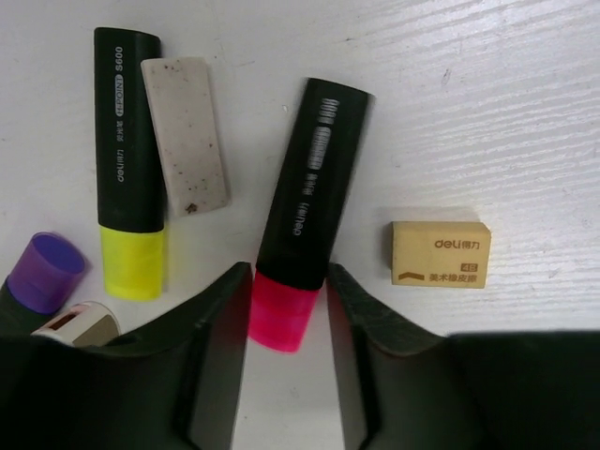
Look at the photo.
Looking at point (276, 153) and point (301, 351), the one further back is point (301, 351).
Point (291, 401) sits 7 inches from the camera.
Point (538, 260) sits 5 inches from the camera.
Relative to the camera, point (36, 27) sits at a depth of 6 inches.
